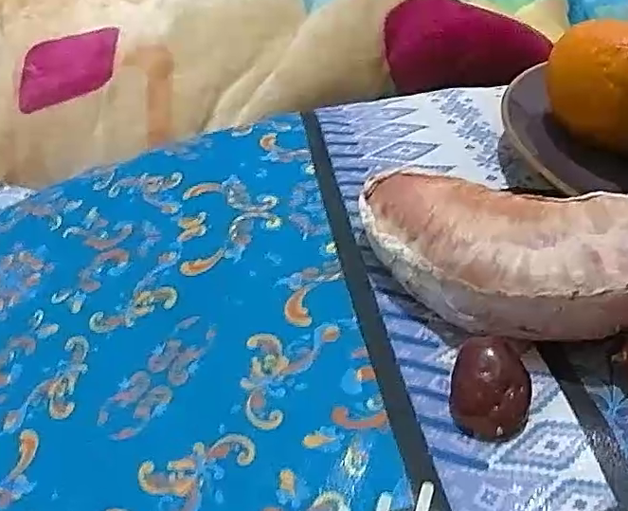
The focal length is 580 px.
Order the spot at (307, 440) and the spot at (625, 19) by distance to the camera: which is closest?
The spot at (307, 440).
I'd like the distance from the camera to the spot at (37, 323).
Approximately 19.0 cm.
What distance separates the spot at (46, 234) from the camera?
Approximately 22.7 cm.
